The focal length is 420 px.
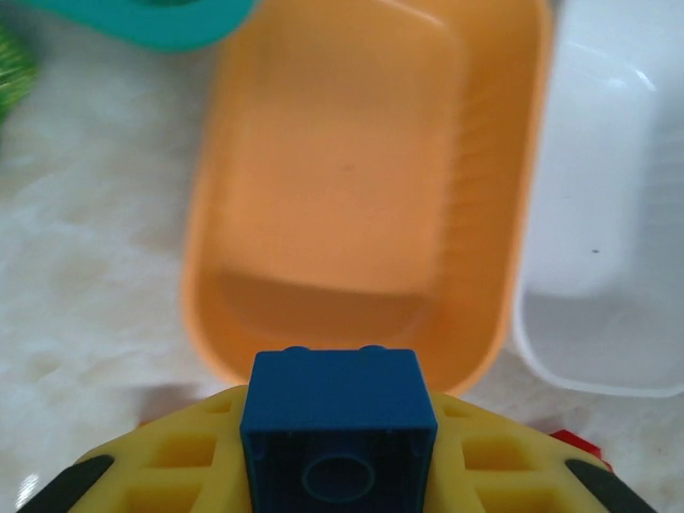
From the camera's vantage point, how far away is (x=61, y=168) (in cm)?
21.7

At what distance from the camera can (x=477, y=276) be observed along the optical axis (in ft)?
0.779

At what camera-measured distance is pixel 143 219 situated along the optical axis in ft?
0.753

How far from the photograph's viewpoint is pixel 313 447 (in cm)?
6.7

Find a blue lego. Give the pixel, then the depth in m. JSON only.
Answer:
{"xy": [340, 422], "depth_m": 0.065}

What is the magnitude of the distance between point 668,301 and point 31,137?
0.404m

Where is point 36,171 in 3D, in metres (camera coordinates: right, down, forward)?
(-0.154, -0.046, 0.214)

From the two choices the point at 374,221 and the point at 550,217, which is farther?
the point at 550,217

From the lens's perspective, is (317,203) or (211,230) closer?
(211,230)

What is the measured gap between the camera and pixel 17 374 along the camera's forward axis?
0.710 ft

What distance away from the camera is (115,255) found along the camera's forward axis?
0.226 meters

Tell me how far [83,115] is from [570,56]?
315 millimetres

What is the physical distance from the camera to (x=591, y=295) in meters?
0.313

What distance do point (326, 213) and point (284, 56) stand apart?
9.4cm

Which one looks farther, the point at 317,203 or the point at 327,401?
the point at 317,203

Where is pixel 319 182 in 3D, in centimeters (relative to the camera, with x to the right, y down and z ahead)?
(-0.9, -4.7, 25.2)

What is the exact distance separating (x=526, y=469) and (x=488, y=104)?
0.770ft

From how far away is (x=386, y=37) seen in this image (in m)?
0.258
